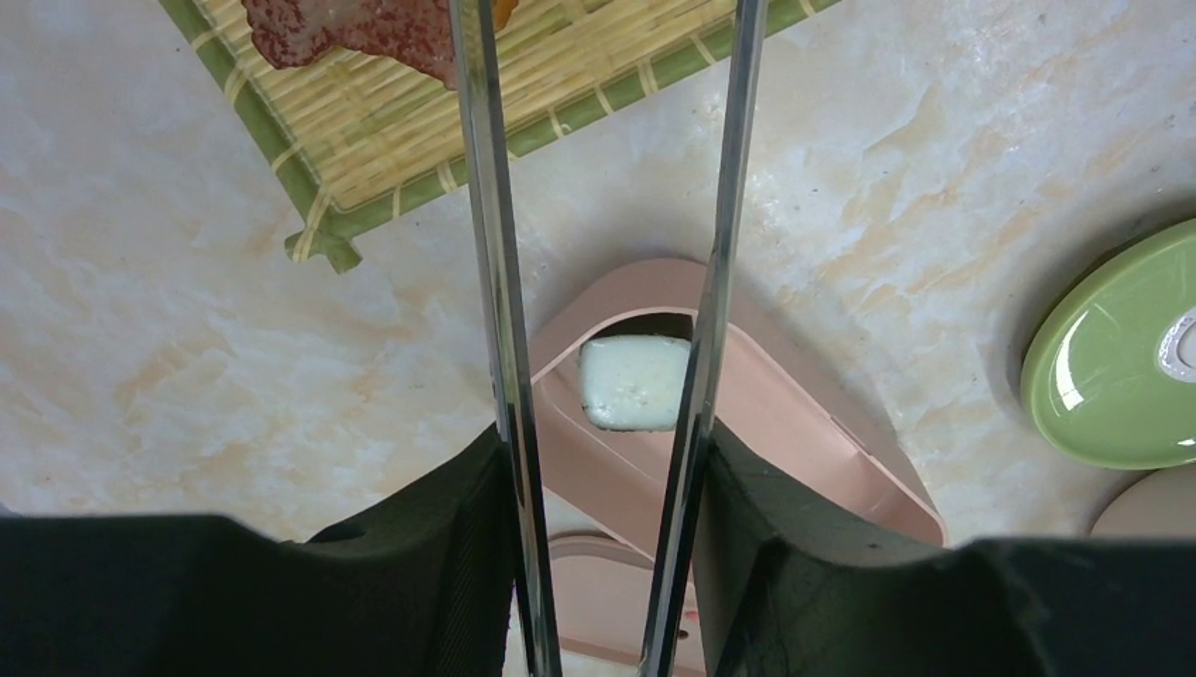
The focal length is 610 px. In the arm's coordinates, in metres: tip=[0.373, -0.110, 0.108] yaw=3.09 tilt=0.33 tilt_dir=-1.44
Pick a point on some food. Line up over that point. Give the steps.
Food: pixel (397, 28)
Where the gripper would land: (618, 305)
Offset right in the picture ≈ -0.060 m
Offset up in the picture ≈ 0.081 m
Picture right, in the arm's axes = (cos(yaw), sin(yaw)) = (cos(3.09), sin(3.09)) = (-0.999, 0.052)
Picture up, in the arm's axes = (-sin(yaw), cos(yaw)) = (-0.052, -0.999)
Move = offset right * picture right + offset up * picture up = -0.060 * (-0.999, 0.052) + 0.081 * (-0.052, -0.999) = (0.056, -0.084) m
New position = tip + move = (0.373, -0.110) + (0.056, -0.084) = (0.429, -0.194) m
Distance to move = sqrt(0.056^2 + (-0.084)^2) = 0.101 m
Lined up to begin with (within 0.02 m)? 0.101 >= 0.02, so no
